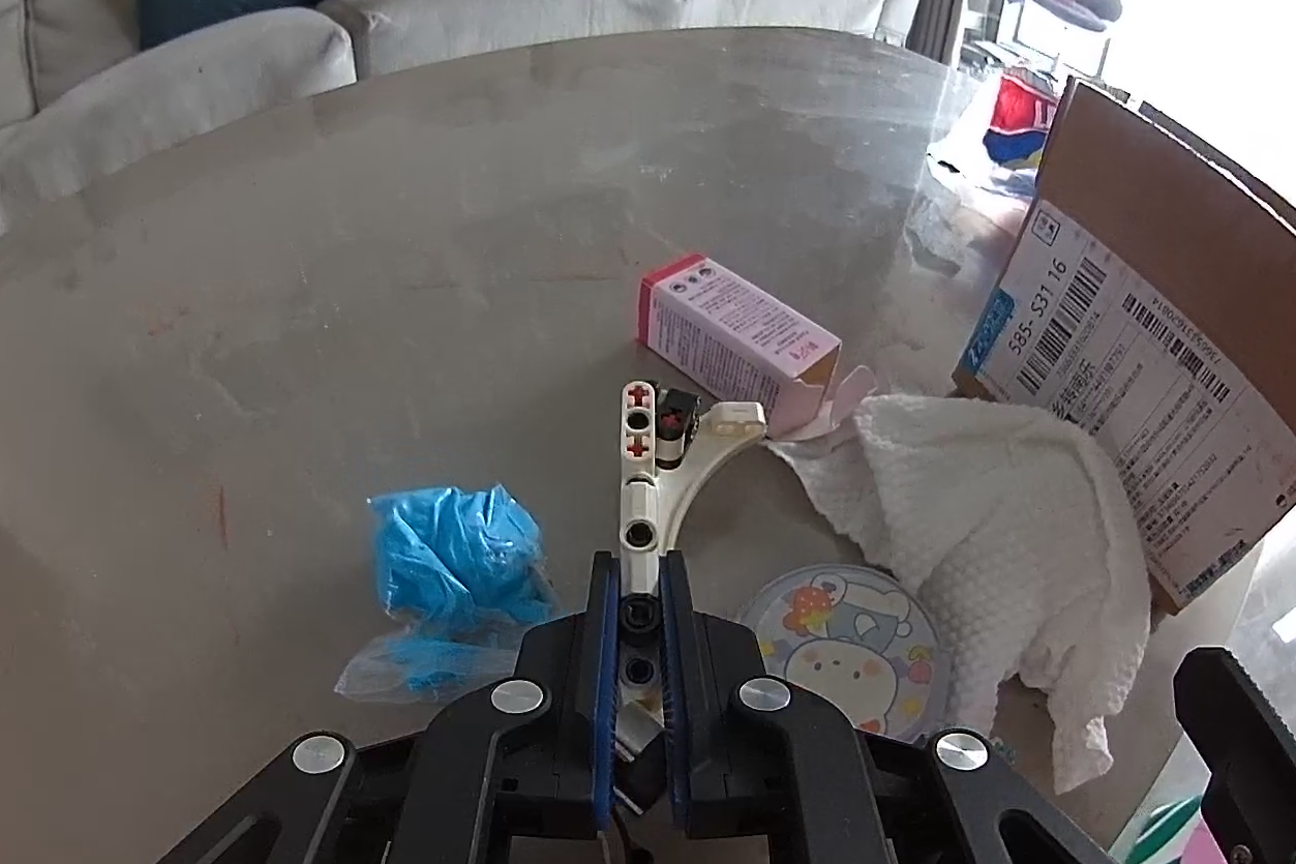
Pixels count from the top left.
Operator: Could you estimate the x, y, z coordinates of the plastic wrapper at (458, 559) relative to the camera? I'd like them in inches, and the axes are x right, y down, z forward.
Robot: (-1.7, 1.3, 5.9)
